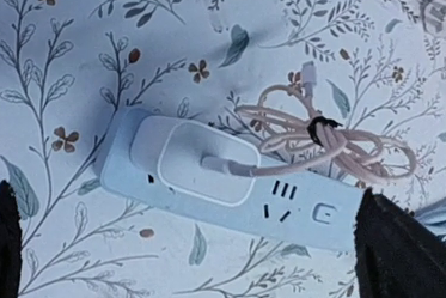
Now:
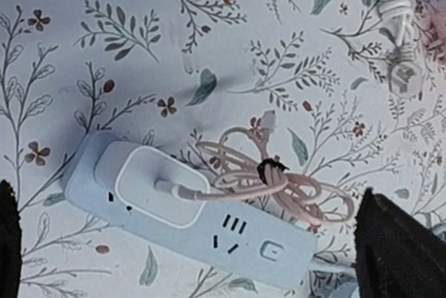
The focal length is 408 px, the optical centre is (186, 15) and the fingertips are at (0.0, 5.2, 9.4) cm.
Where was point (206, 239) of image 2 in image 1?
[256, 210]
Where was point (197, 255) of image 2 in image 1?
[248, 228]
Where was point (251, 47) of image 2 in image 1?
out of view
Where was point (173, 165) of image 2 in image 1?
[218, 138]
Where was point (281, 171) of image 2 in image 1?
[333, 129]
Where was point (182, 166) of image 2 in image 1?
[226, 137]
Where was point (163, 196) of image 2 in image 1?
[211, 174]
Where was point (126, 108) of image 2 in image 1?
[155, 77]
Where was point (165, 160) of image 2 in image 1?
[208, 134]
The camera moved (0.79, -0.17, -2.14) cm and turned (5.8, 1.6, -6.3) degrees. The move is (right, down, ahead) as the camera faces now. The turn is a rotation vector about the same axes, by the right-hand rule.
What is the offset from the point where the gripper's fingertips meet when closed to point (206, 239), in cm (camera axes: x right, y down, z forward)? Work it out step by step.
Same point in image 1: (256, 210)
Lens distortion: too large to triangulate
Depth: about 20.9 cm
Right of the camera: about 1.1 cm
Down from the camera: about 12.8 cm
From the fingertips = (right, down, depth) - fingertips = (1.1, 12.8, 20.9) - (0.0, 5.2, 9.4) = (1.1, 7.6, 11.5) cm
Would the fingertips close on that exact spot? no
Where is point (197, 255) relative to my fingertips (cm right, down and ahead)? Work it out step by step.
Same point in image 1: (248, 228)
Lens distortion: too large to triangulate
Depth: about 20.5 cm
Right of the camera: about 0.6 cm
Down from the camera: about 13.7 cm
From the fingertips = (right, down, depth) - fingertips = (0.6, 13.7, 20.5) - (0.0, 5.2, 9.4) = (0.6, 8.5, 11.1) cm
Would the fingertips close on that exact spot? no
